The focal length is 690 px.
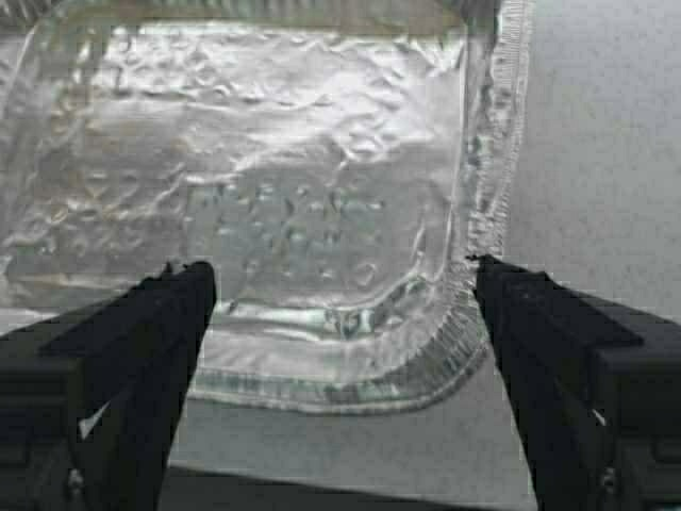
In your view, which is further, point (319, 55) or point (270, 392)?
point (319, 55)

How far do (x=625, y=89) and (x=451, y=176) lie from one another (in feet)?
0.315

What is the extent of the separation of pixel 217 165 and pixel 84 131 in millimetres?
77

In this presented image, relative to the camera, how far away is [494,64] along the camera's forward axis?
0.923 feet

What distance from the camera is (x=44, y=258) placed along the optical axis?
1.091 feet

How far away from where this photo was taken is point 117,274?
32.6 cm

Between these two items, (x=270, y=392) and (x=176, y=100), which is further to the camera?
(x=176, y=100)

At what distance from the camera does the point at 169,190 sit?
0.338 metres

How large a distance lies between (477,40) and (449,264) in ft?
0.397

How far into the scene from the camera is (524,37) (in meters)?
0.287

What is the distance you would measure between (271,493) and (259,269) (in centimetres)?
9.9

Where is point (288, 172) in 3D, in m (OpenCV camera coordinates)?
(-0.040, -0.032, 0.334)

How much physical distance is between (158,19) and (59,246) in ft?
0.447

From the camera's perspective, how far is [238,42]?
1.197ft

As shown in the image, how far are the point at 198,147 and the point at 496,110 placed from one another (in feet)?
0.506

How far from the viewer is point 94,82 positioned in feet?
1.198

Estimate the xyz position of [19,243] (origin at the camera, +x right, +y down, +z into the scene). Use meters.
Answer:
(-0.173, 0.002, 0.337)

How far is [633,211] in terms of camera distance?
1.017 ft

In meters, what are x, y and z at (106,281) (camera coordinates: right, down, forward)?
(-0.125, 0.021, 0.325)

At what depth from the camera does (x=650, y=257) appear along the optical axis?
0.989 ft
